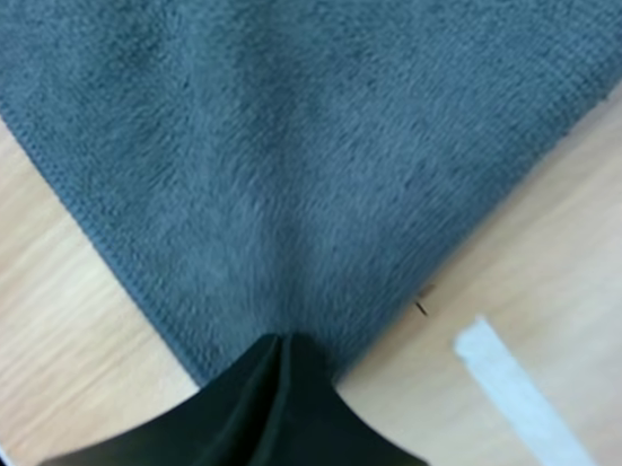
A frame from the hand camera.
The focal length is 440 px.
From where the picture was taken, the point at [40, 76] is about 5.1 inches away.
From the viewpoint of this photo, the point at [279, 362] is 4.0 inches away.
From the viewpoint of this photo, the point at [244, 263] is 4.6 inches away.
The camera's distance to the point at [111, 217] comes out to 5.0 inches.
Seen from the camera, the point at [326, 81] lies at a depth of 4.4 inches.
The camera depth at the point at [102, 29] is 4.9 inches.
